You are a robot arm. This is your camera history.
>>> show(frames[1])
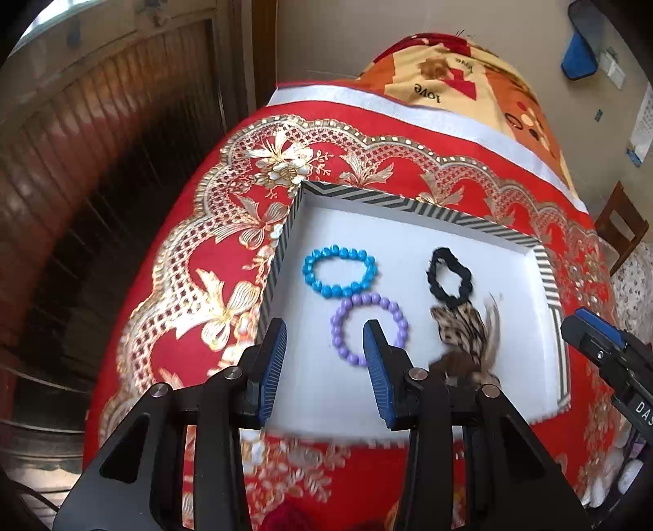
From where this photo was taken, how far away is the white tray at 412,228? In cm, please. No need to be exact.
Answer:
Around 27 cm.
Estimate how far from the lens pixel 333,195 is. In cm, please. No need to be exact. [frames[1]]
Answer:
Around 26 cm.
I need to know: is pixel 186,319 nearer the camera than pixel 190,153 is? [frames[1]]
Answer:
Yes.
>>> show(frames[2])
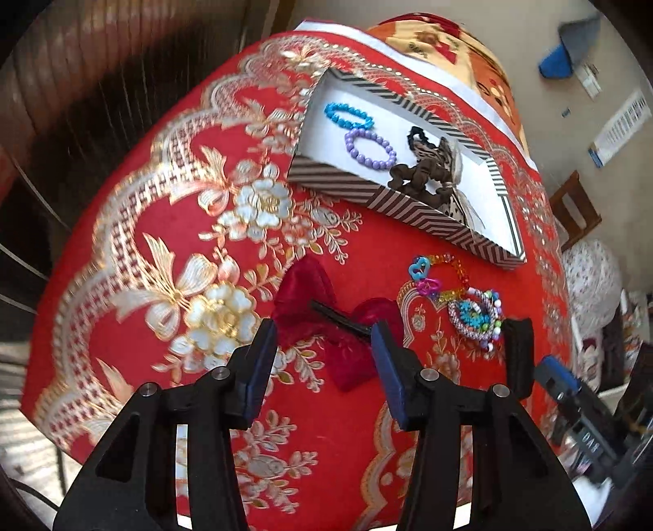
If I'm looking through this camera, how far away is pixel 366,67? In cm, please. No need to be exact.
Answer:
Around 35 cm.
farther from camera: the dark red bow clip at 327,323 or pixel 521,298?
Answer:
Pixel 521,298.
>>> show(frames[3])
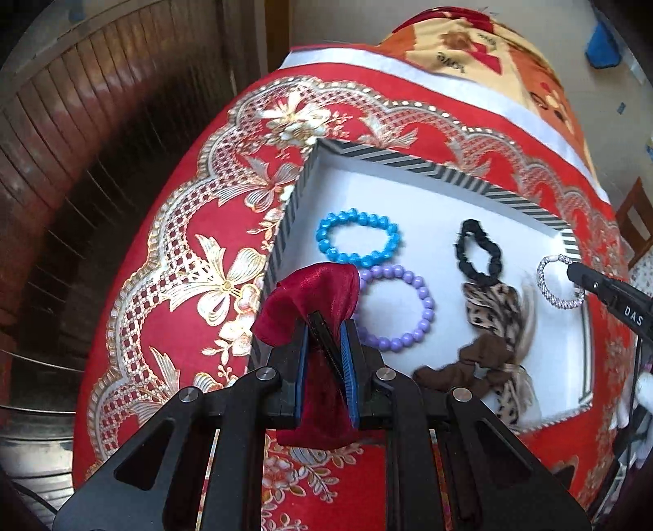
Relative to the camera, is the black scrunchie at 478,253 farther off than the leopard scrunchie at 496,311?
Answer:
Yes.
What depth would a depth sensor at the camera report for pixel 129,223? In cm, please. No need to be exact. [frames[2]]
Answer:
Around 16 cm.
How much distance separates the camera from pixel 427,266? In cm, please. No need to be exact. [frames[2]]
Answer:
Around 22 cm.
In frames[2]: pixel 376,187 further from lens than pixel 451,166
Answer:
No.
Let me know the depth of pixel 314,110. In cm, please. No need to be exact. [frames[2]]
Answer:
Around 27 cm.
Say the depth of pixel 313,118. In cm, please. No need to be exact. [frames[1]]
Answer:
Around 32 cm.
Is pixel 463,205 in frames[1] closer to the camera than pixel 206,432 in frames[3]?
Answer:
No.
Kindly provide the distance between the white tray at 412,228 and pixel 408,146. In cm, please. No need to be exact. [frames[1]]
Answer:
Around 14 cm.
